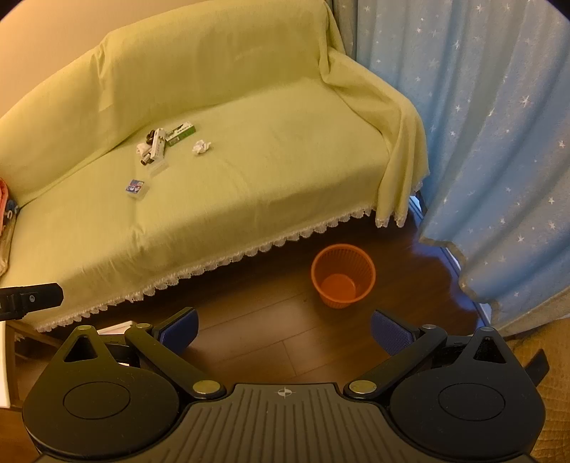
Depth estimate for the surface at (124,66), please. ~626 millimetres.
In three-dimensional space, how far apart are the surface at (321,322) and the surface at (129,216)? ~743 millimetres.
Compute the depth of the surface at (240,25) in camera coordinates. ~687 millimetres.
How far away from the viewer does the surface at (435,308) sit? ~918 millimetres.
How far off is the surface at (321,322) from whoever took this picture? ~922 millimetres.
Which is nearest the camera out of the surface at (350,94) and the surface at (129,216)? The surface at (129,216).
